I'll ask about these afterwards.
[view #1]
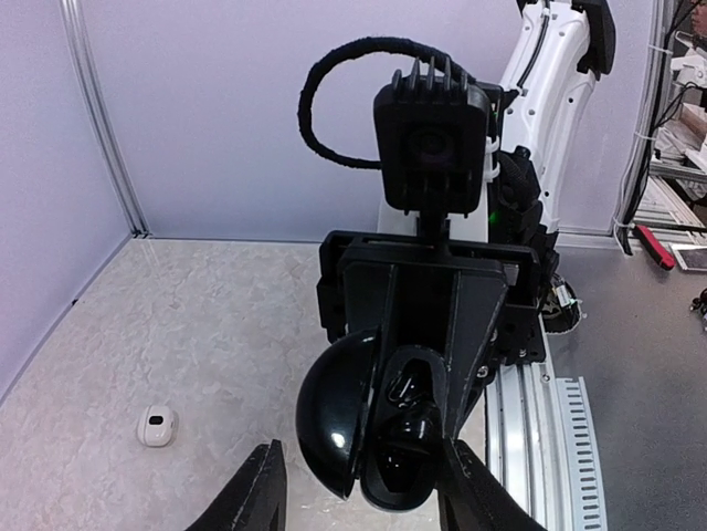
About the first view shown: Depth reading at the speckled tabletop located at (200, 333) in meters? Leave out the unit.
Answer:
0.534
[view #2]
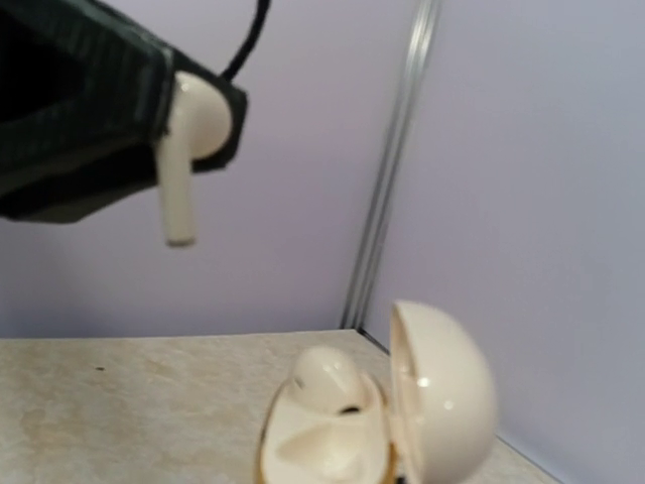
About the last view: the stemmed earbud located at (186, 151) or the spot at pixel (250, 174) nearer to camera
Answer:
stemmed earbud located at (186, 151)
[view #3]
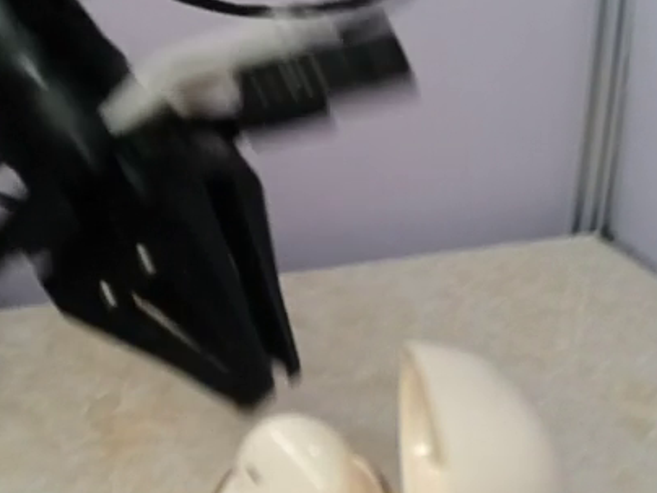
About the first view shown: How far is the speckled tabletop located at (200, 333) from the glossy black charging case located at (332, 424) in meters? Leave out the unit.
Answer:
0.502
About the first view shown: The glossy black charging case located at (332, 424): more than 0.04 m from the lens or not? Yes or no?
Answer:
yes
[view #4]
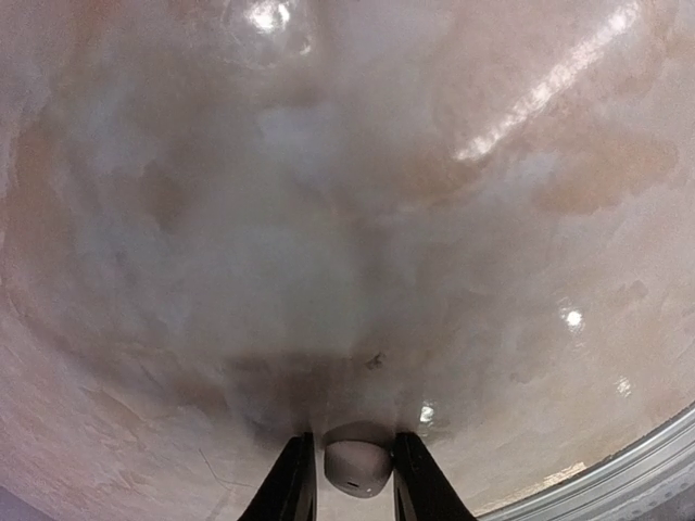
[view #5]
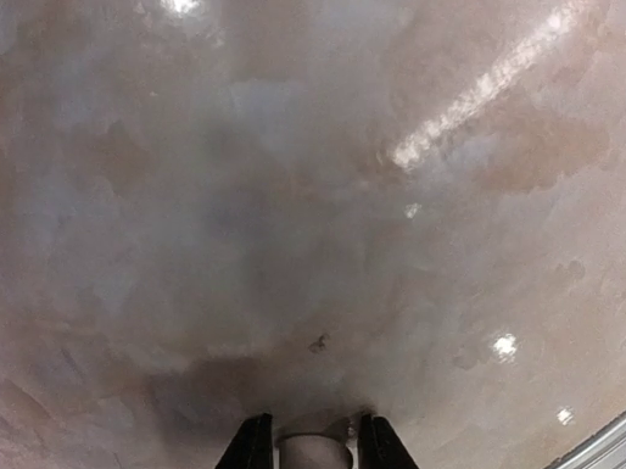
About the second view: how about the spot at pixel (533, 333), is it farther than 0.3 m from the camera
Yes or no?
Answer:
yes
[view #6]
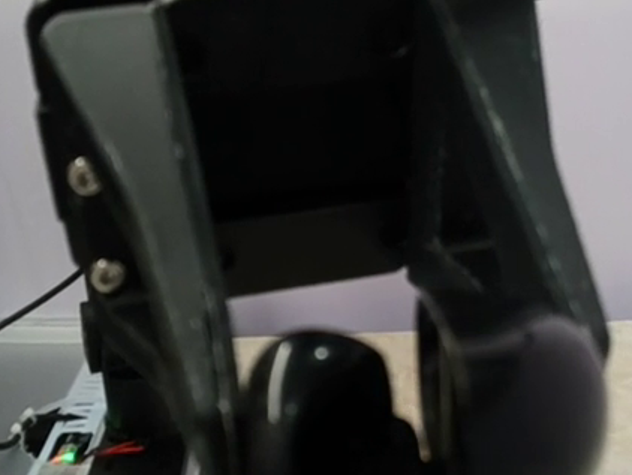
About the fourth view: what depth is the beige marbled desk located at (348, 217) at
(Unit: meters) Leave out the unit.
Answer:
0.057
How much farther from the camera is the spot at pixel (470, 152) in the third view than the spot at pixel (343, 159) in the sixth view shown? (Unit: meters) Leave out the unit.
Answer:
0.765
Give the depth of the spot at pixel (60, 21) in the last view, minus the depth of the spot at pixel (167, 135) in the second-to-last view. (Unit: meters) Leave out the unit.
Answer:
0.058
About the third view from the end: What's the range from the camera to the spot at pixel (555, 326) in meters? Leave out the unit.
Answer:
0.068
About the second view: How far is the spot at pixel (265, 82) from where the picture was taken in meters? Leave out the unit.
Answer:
0.778
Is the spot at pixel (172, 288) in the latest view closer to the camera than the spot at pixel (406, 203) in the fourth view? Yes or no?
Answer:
no
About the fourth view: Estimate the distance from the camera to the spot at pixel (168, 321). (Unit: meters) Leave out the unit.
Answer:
0.071
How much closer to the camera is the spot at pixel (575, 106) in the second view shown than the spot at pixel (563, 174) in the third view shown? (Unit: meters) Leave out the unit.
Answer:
0.331
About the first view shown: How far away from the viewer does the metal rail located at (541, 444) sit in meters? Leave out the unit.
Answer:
0.359
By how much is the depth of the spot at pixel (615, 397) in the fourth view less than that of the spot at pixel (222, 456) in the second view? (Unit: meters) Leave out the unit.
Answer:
0.446
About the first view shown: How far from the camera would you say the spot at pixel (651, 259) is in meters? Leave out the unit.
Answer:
0.571
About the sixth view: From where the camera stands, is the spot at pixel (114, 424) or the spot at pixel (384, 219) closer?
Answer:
spot at pixel (384, 219)
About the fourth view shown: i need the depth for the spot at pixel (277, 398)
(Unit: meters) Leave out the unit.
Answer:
0.083
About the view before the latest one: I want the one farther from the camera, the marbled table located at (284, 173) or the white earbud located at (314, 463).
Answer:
white earbud
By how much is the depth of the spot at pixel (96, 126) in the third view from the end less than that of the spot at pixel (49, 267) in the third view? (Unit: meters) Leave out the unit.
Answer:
0.220
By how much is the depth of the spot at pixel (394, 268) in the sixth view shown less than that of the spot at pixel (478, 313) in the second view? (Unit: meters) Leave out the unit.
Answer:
0.606
